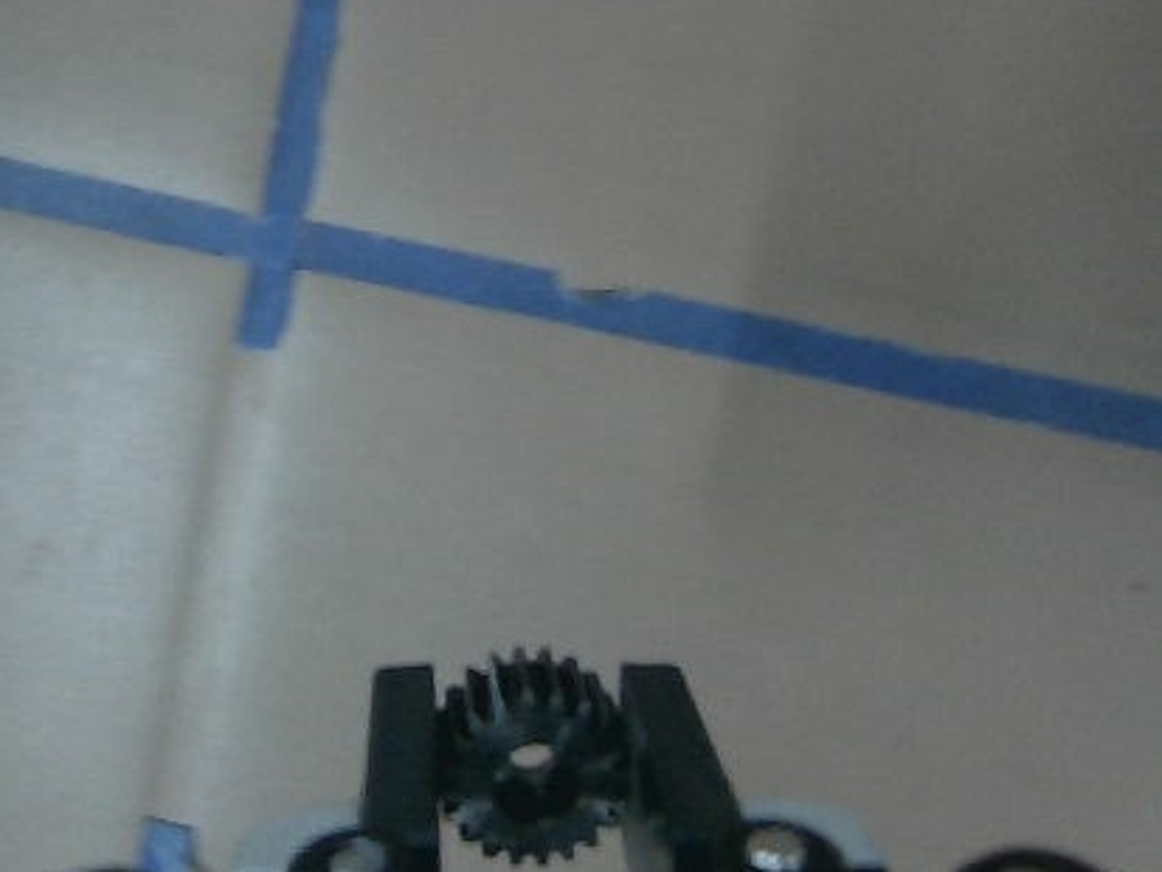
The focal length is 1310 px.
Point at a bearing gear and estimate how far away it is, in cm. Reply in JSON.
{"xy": [527, 729], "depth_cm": 14.1}
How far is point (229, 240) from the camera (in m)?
0.258
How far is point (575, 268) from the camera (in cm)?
25.2
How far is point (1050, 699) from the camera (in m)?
0.252
